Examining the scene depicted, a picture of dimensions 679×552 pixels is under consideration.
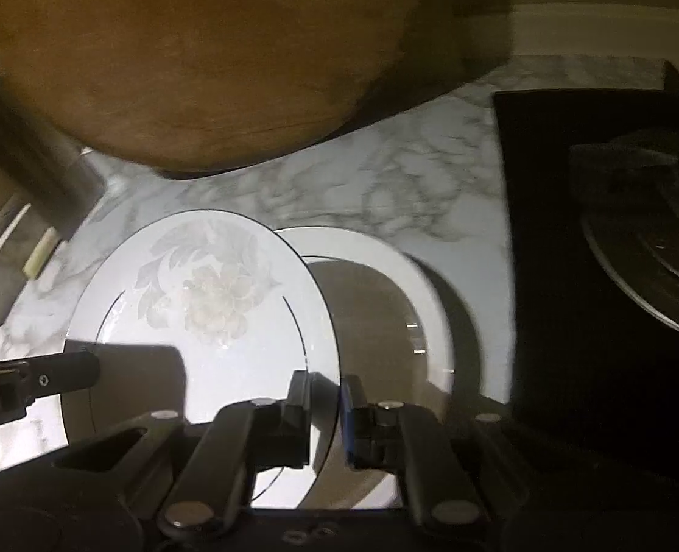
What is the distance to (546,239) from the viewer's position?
273 mm

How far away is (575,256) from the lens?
25.6 cm

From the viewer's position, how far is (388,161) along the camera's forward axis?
376 mm

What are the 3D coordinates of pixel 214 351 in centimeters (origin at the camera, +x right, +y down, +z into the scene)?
(-5.1, 3.1, 17.7)

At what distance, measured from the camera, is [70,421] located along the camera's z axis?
0.177 metres

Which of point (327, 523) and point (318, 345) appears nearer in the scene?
point (327, 523)

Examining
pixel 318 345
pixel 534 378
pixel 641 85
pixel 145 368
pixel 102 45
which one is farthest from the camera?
pixel 641 85

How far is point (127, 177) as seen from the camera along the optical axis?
494 mm

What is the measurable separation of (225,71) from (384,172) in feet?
0.530

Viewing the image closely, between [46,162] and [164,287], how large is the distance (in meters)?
0.381

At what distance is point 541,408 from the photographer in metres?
0.208

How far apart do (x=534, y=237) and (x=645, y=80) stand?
0.901ft

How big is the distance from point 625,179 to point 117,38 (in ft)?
1.306

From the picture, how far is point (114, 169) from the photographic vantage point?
49.0 centimetres

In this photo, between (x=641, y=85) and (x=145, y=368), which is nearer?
(x=145, y=368)

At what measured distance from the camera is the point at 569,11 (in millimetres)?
379

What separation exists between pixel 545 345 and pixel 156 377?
0.199 m

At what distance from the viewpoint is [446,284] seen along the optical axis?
28.0cm

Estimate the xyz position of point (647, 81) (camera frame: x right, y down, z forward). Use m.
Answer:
(0.322, -0.200, 0.359)

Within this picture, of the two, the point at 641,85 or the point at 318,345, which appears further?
the point at 641,85

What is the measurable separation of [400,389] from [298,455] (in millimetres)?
139

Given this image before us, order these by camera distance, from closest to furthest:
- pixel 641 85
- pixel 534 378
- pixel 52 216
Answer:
pixel 534 378
pixel 641 85
pixel 52 216

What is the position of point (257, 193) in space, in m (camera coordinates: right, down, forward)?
(-0.074, -0.074, 0.400)
